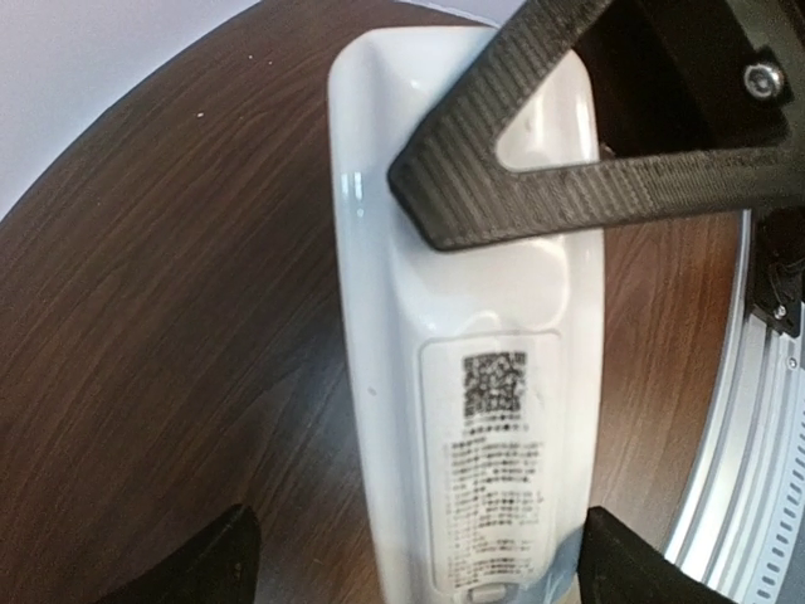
Input: Would you need to slide right to line up with the printed label at (497, 478)? (yes/no)
Output: yes
Input: How far is the printed label at (497, 478) displaced vertically from the end effector's aim, in the end effector frame (inches)? Reply in plain English.
Output: 1.1 inches up.
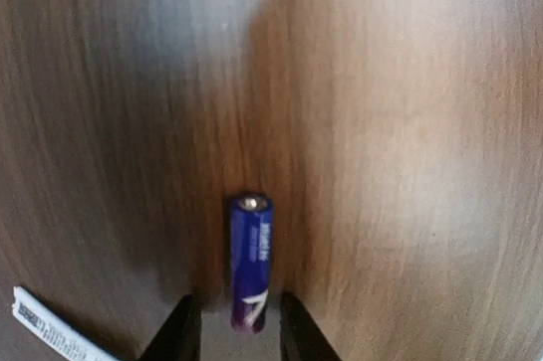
Input: How far is the battery at (249, 259) displaced vertically from the end effector's aim, in the end effector frame (inches)? Reply in plain English.
Output: 1.0 inches up.
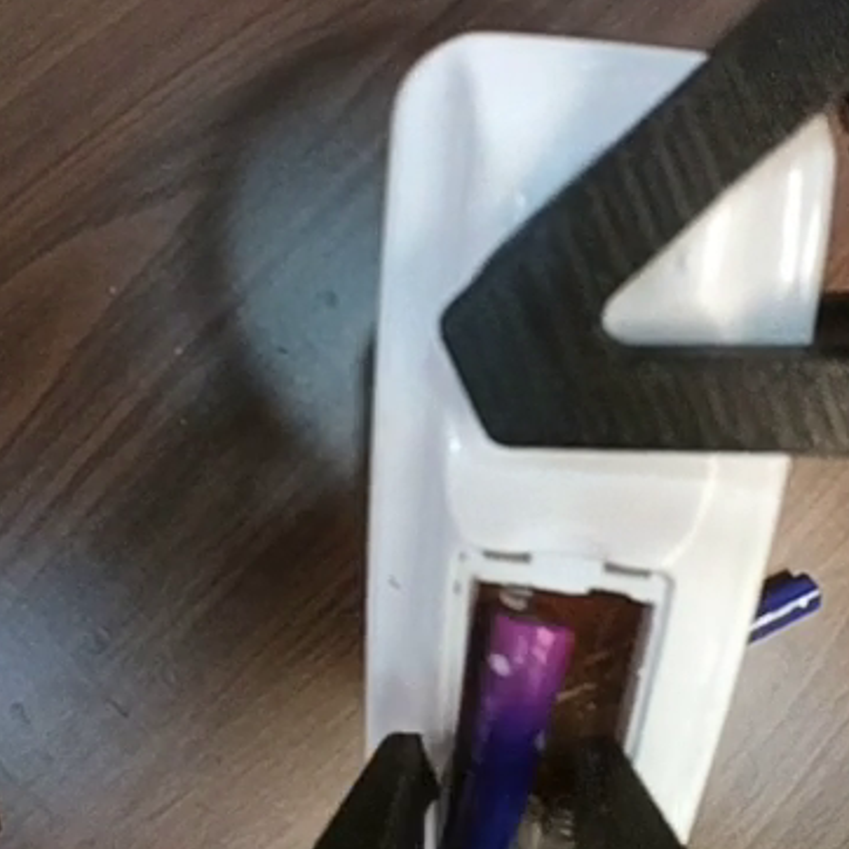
Input: How far is the bluish-purple battery at (512, 723) displaced vertically from the end effector's aim, in the end effector frame (inches)? Reply in plain English.
Output: 0.4 inches up.
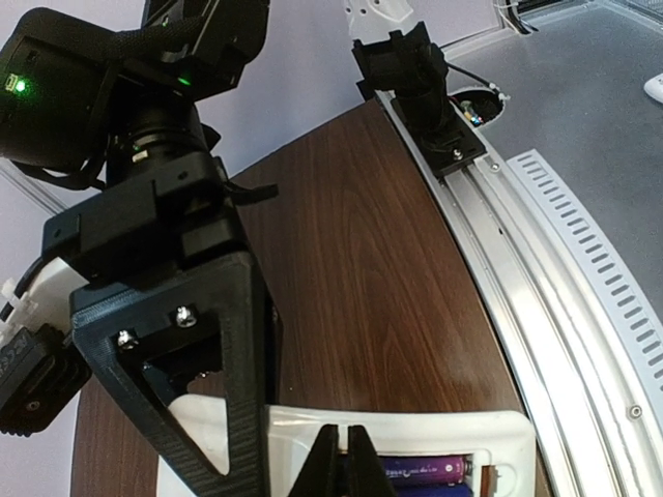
Input: How far is the purple battery at (427, 471) displaced vertically from the end effector's aim, in the end effector frame (inches)? Reply in plain English.
Output: 0.4 inches down.
